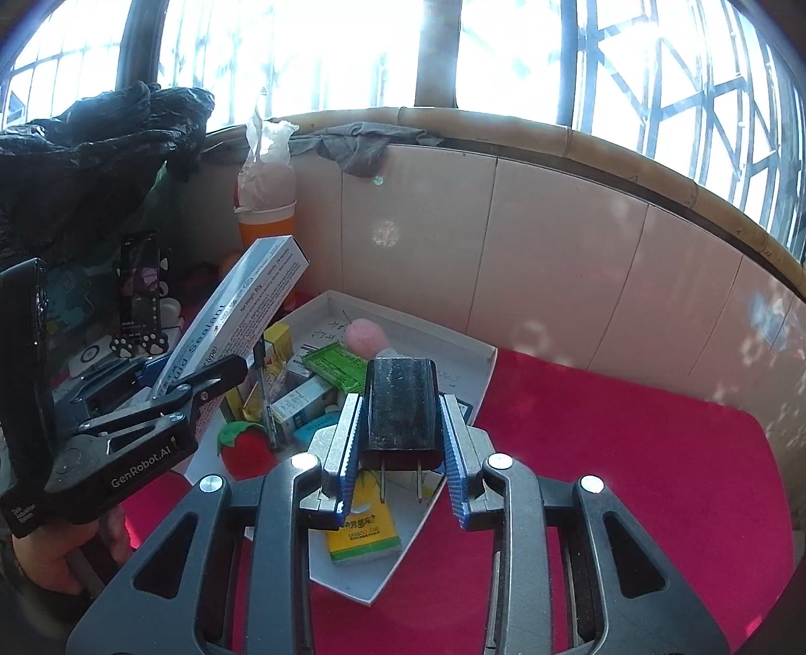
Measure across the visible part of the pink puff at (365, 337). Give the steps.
True size ≈ 4.1 cm
Opposite edges: (348, 350), (380, 327)
Size in the image = √((380 - 348)² + (350 - 327)²) = 39 px
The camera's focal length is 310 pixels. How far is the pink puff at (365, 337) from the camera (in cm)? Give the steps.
Distance from the camera = focal length · true size / size in the image = 310 · 4.1 / 39 = 32.6 cm
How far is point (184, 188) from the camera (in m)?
0.450
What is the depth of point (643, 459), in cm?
25.9
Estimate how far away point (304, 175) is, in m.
0.391
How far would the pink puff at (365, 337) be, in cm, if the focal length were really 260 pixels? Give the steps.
Distance from the camera = focal length · true size / size in the image = 260 · 4.1 / 39 = 27.3 cm
